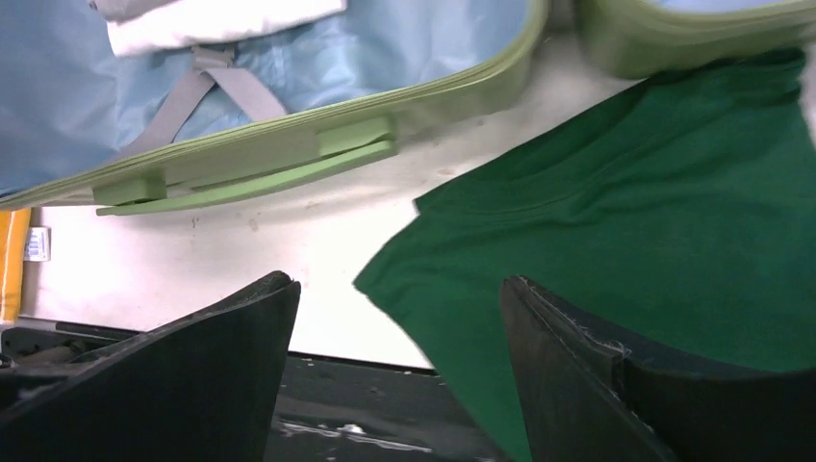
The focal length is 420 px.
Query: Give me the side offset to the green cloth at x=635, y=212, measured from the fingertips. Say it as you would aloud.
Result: right by fifteen centimetres
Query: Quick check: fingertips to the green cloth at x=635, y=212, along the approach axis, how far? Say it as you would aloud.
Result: ten centimetres
